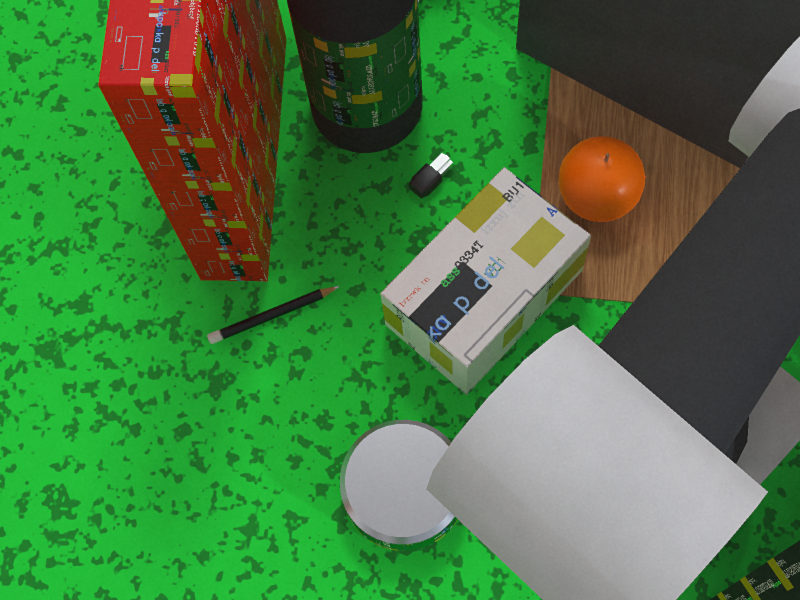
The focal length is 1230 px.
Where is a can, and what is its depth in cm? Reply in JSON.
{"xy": [395, 485], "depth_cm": 82.6}
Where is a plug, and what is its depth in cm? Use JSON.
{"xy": [430, 176], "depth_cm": 93.0}
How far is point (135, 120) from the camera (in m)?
0.693
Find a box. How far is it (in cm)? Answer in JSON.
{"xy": [203, 120], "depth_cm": 69.1}
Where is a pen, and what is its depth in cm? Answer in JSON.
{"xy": [269, 314], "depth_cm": 90.3}
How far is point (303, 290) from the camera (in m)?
0.916
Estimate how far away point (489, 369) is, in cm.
88.3
